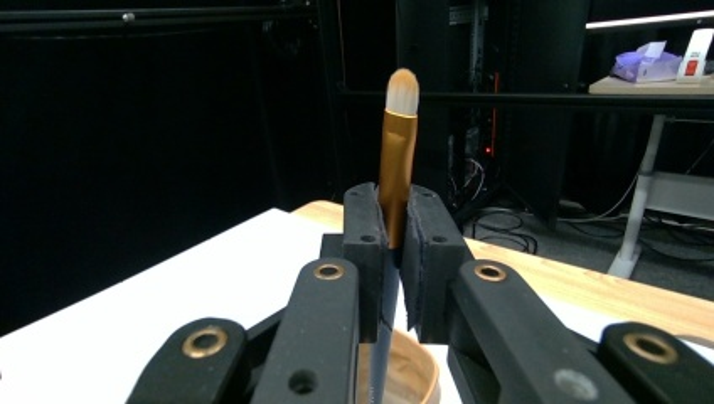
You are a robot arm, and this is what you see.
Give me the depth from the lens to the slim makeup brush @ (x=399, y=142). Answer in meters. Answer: about 0.093 m
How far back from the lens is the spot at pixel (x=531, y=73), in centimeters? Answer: about 154.0 cm
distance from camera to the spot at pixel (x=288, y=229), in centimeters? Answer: about 55.1 cm
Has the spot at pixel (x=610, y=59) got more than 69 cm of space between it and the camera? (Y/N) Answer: Y
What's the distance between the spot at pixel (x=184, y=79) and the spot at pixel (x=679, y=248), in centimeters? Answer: about 199.5 cm
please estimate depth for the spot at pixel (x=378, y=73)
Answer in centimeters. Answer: about 141.5 cm
